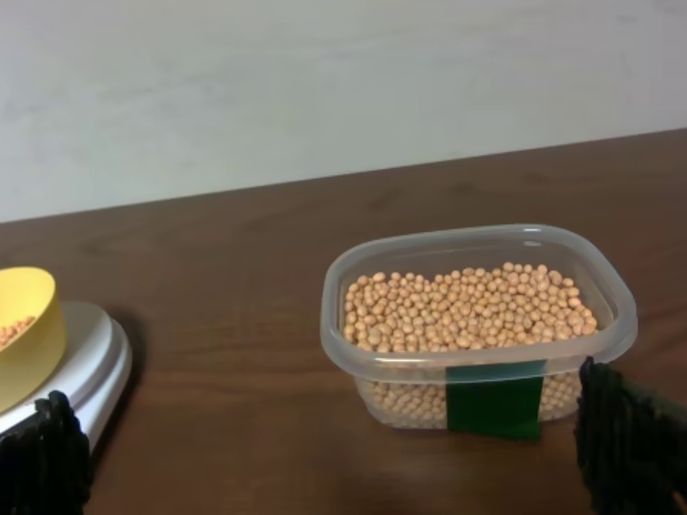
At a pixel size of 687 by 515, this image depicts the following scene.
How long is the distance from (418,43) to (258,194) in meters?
0.250

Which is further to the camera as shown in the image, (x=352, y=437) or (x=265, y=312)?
(x=265, y=312)

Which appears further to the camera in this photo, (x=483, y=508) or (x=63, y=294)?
(x=63, y=294)

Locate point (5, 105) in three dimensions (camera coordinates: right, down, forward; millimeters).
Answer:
(-399, -180, 559)

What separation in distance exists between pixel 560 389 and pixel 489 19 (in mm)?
409

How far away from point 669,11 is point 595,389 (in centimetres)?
58.3

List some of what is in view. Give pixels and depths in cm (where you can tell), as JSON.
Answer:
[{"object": "clear plastic tub", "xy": [411, 402]}, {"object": "white scale", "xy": [97, 362], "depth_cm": 32.5}]

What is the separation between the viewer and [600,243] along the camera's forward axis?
426mm

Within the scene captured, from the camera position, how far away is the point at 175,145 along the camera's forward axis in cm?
58.7

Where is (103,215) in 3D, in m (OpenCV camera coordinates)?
(-0.310, -0.054, 0.625)

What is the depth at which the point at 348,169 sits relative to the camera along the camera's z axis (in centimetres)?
60.7

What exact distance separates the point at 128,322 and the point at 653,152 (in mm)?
562

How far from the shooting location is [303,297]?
0.419 metres

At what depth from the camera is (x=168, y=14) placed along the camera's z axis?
0.508 m

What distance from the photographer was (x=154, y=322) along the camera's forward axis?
1.372 ft

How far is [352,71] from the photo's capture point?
1.782 feet

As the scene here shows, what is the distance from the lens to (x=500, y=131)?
0.582 metres

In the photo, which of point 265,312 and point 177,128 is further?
point 177,128
